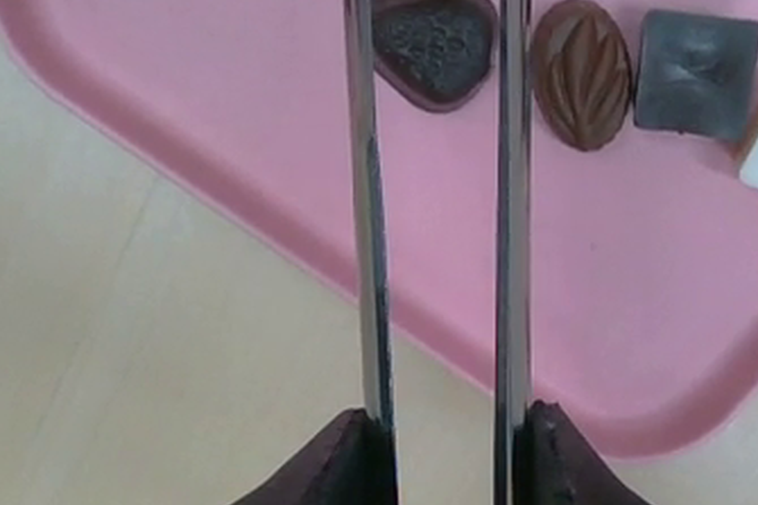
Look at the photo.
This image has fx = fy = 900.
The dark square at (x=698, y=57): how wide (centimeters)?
3 centimetres.
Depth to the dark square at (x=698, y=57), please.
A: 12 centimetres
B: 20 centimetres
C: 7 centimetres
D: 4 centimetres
B
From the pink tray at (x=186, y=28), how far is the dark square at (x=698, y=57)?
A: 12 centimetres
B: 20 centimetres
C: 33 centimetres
A
